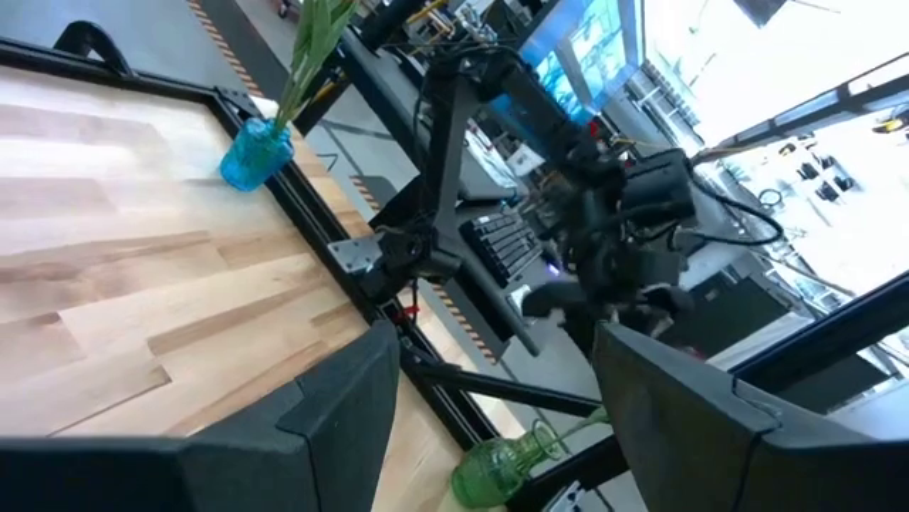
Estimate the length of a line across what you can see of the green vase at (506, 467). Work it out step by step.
Actual span ≈ 6.6 cm
Edges: (484, 441), (521, 484)
Span in pixels = √((521 - 484)² + (484 - 441)²) = 57 px
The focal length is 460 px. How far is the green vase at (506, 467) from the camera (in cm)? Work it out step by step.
Depth = focal length · actual span / span in pixels = 460 · 6.6 / 57 = 53.3 cm
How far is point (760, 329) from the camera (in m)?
4.897
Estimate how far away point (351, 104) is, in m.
3.648
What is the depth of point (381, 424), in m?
0.089
